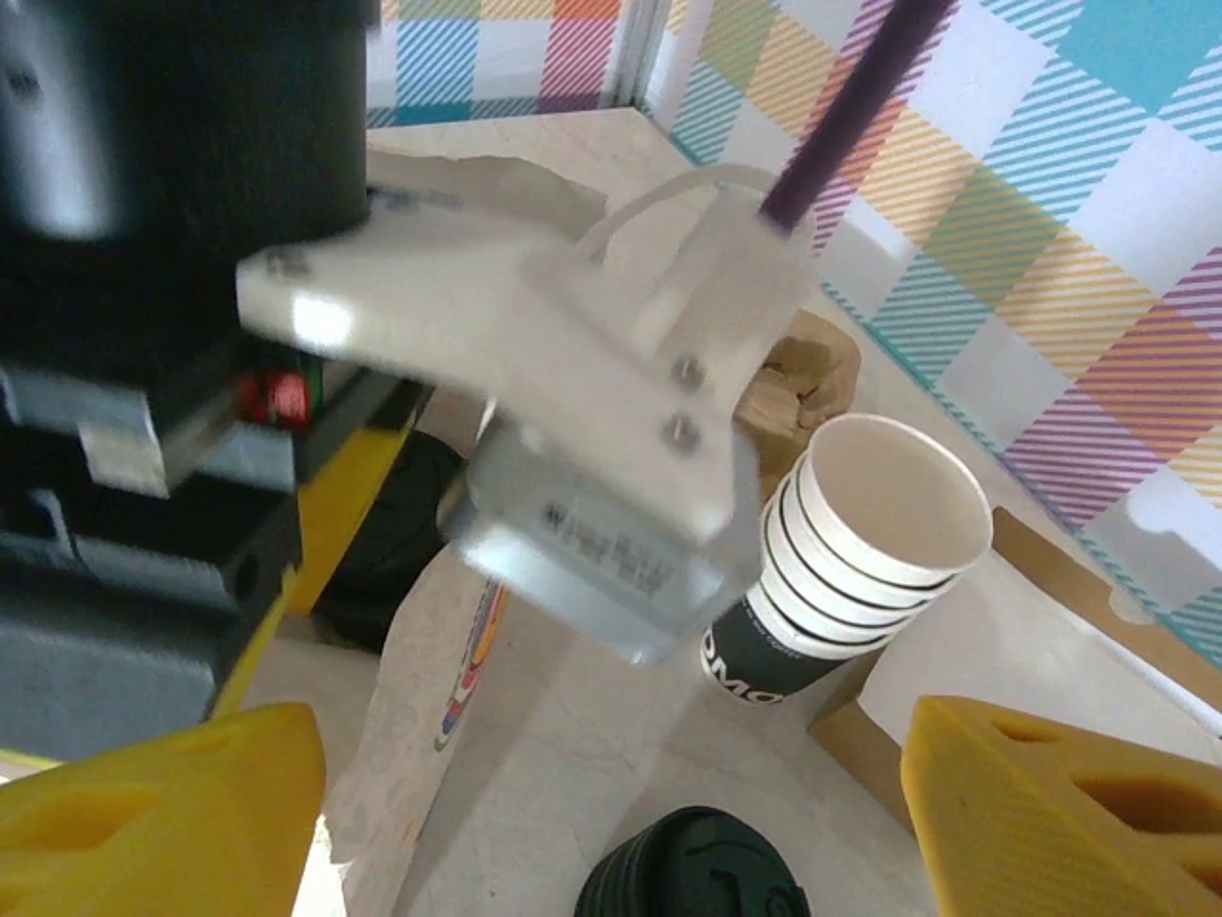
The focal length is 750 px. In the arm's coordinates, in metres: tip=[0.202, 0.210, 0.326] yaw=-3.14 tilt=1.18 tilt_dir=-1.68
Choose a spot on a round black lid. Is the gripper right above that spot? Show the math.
Round black lid: pixel (695, 868)
Going straight down, the gripper lands: below the picture
Offset right in the picture ≈ 0.102 m
Offset up in the picture ≈ 0.041 m
Picture right, in the arm's axes = (cos(yaw), sin(yaw)) = (cos(-3.14), sin(-3.14)) = (-1.000, -0.002)
Picture up, in the arm's axes = (-sin(yaw), cos(yaw)) = (0.002, -1.000)
Move = offset right × picture right + offset up × picture up = 0.102 × (-1.000, -0.002) + 0.041 × (0.002, -1.000) = (-0.102, -0.041) m
Goal = tip + move = (0.202, 0.210) + (-0.102, -0.041) = (0.100, 0.169) m
Distance to move = √((-0.102)² + (-0.041)²) = 0.110 m
Lined up (within 0.02 m)? 0.110 ≥ 0.02, so no
